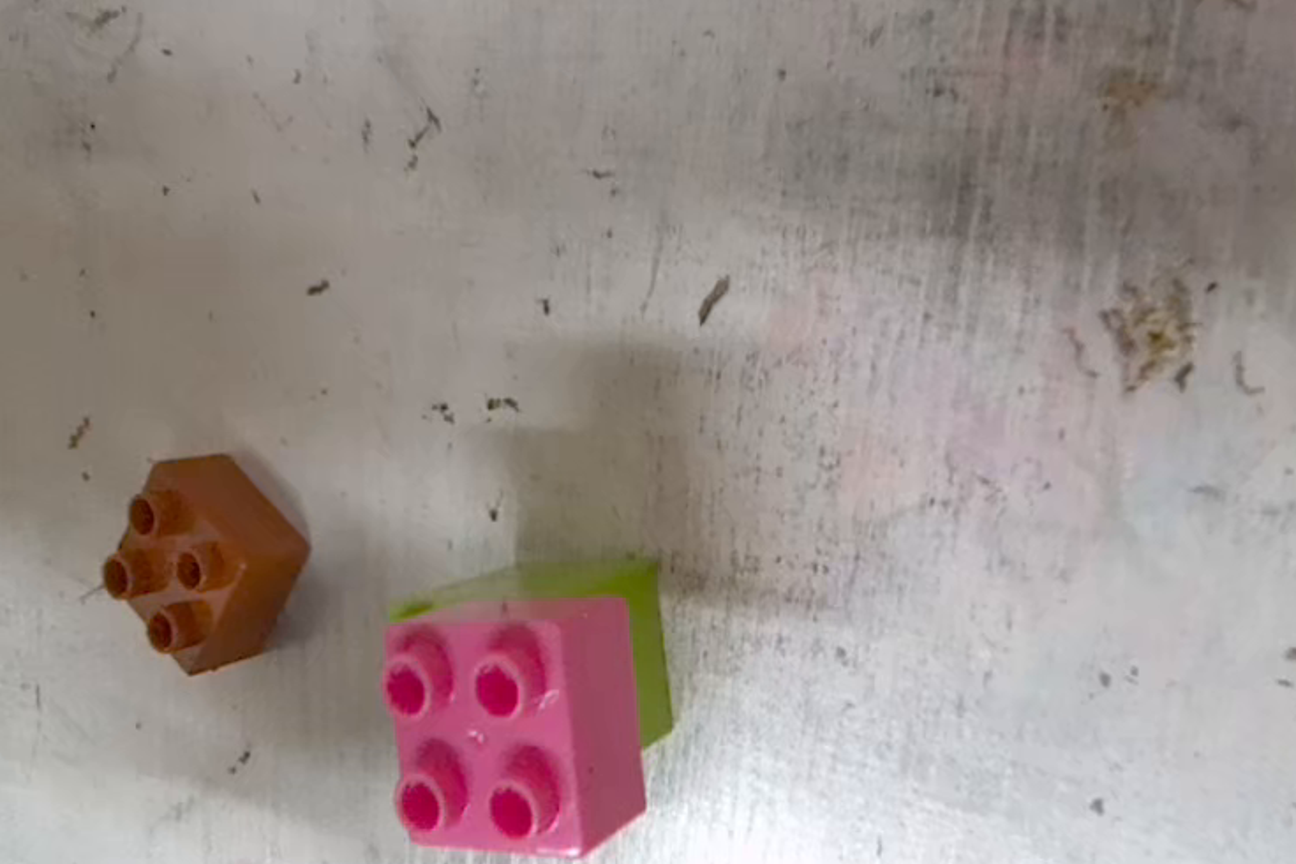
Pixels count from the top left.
If I want to set a napkin beside the pink lego brick seen at [503, 683] on the side away from the orange brick seen at [210, 551], which side of the pink lego brick seen at [503, 683] is that in the image, right or left? Answer: right
A rope from the camera is just long enough to reach the orange brick seen at [210, 551]. Would it reach the pink lego brick seen at [503, 683] too? Answer: yes
If the wrist camera rolled 180 degrees about its lens axis, on which side of the orange brick seen at [210, 551] would the pink lego brick seen at [503, 683] appear, right or left? Answer: left
Looking from the bottom of the picture upward, is the pink lego brick seen at [503, 683] seen later than the orange brick seen at [210, 551]? Answer: no
To focus on the orange brick seen at [210, 551] instead of the pink lego brick seen at [503, 683], should a photographer set the lens nearer or farther? Answer: farther
